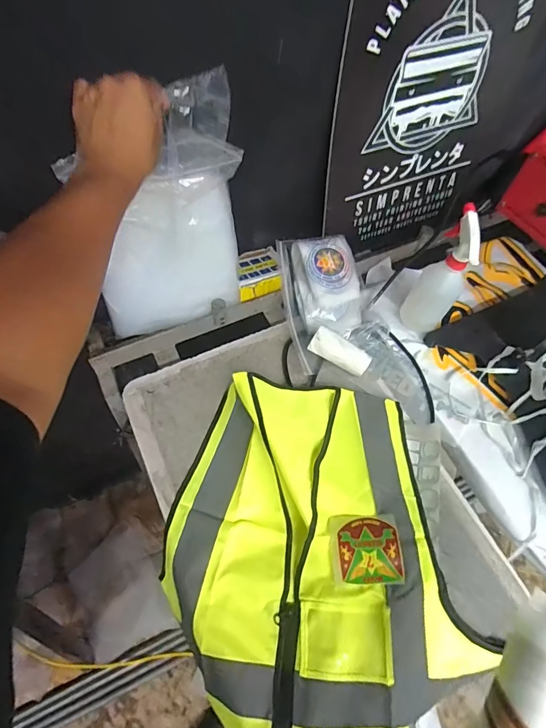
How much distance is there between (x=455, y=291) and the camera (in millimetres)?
646

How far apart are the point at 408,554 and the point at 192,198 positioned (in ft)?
1.800

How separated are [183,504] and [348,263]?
500 millimetres

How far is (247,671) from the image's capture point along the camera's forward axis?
1.595 ft

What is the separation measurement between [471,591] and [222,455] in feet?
1.286

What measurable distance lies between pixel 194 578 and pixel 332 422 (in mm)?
288

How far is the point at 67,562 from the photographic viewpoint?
124.0 centimetres

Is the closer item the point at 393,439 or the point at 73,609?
the point at 393,439

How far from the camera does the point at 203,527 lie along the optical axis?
22.11 inches

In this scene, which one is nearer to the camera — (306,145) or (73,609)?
(306,145)

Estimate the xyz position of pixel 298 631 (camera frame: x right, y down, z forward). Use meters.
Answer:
(0.031, 0.330, 0.498)

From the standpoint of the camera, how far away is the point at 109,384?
70.2 cm

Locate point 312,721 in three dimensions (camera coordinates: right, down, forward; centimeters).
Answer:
(4.5, 40.4, 45.6)

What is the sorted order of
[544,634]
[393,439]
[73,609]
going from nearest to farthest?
[544,634], [393,439], [73,609]

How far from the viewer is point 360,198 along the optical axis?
2.529 feet

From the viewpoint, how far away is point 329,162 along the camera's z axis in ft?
2.244

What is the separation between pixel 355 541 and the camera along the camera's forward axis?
514 mm

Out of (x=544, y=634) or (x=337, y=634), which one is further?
(x=337, y=634)

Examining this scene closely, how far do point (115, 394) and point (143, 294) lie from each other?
0.183 meters

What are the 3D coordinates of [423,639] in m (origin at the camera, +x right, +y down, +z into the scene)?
(0.181, 0.332, 0.486)

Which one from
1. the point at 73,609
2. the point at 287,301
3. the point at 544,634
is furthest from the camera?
the point at 73,609

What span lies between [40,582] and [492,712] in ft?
4.146

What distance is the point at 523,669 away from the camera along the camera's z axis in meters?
0.330
